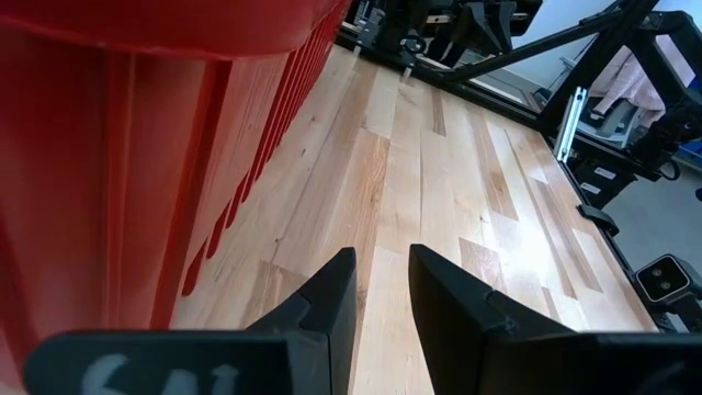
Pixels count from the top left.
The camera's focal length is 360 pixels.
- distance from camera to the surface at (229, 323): 22.3 cm.
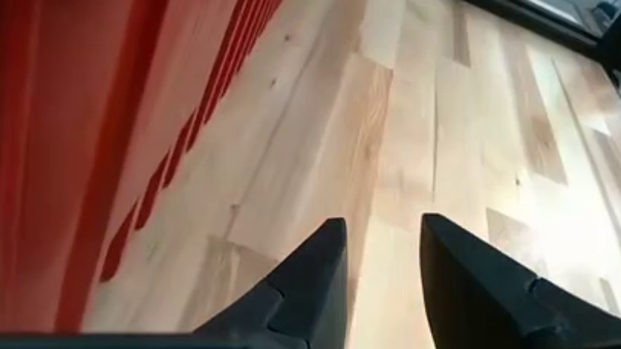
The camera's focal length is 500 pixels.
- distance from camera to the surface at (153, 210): 27.2 cm.
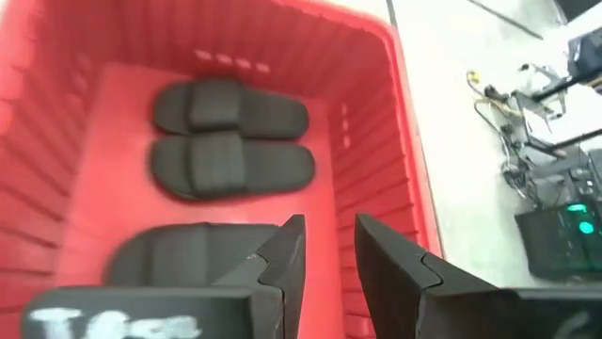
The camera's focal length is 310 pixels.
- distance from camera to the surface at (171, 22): 40.8 cm.
